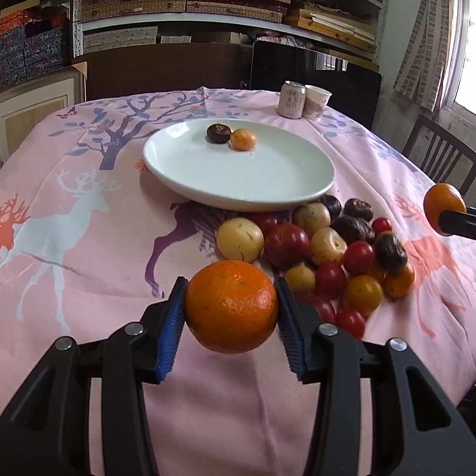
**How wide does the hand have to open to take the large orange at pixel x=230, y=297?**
1.6 inches.

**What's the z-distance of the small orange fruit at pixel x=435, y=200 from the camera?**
5.7 inches.

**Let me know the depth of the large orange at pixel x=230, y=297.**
3.7 inches.

